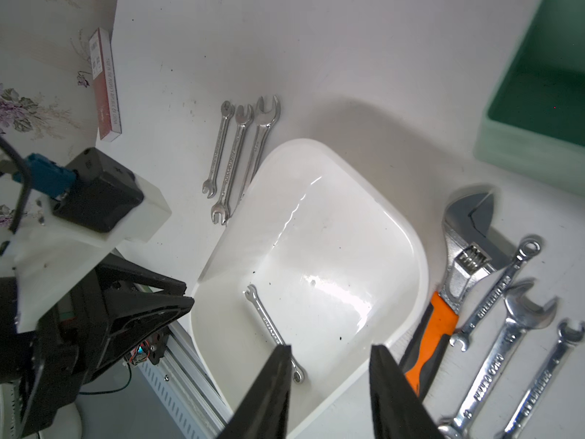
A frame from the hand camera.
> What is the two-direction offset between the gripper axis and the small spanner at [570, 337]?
right 16.8 cm, then down 5.4 cm
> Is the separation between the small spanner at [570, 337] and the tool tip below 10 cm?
nope
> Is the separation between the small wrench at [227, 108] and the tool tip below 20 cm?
nope
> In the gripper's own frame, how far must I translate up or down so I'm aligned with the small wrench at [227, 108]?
up 6.5 cm
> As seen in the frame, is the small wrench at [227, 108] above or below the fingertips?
above
